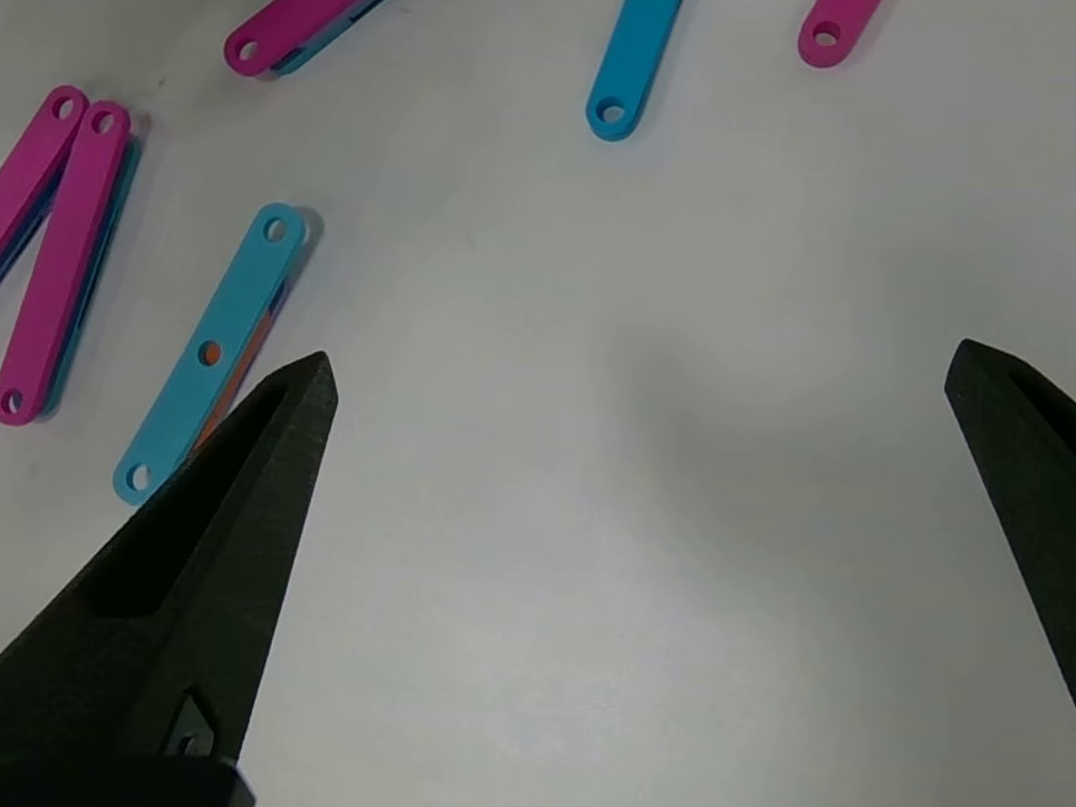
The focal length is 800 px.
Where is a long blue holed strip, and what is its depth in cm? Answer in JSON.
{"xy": [237, 318], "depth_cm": 28.3}
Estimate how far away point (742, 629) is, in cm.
24.7
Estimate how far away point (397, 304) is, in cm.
28.5
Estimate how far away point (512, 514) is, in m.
0.27
